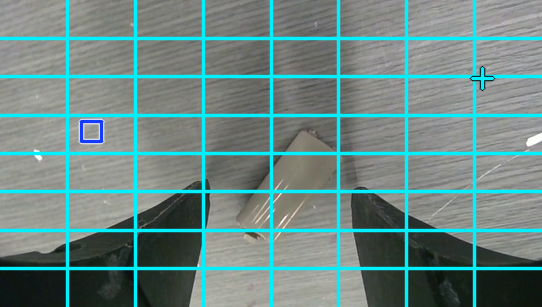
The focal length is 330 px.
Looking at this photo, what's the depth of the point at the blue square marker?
about 15.0 cm
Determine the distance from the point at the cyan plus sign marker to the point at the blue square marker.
about 17.0 cm
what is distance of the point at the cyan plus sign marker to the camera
about 12.6 cm
